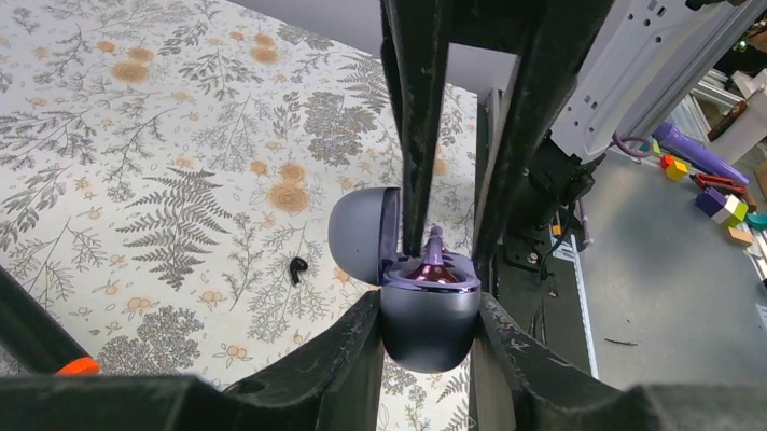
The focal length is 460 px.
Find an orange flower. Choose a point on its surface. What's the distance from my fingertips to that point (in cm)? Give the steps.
Where the fingertips would meet: pixel (427, 303), depth ≈ 14.9 cm
Orange flower: pixel (288, 196), depth ≈ 54.4 cm
Forward = object depth − fingertip depth = 54.4 − 14.9 = 39.5 cm
Right of the fingertips ≈ -16.9 cm
Down from the fingertips ≈ -7.6 cm
Distance = √(forward² + right² + down²) = √(39.5² + (-16.9)² + (-7.6)²) = 43.6 cm
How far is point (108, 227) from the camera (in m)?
0.443
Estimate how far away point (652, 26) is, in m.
0.422
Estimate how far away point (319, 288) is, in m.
0.485
